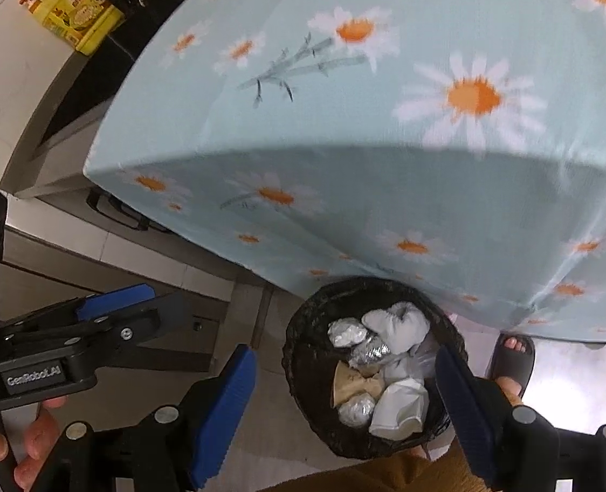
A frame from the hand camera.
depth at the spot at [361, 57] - 13.0 cm
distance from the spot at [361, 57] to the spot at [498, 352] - 86.9 cm
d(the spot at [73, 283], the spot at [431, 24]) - 84.9 cm
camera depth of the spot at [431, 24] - 12.0 cm
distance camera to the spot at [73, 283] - 66.6 cm
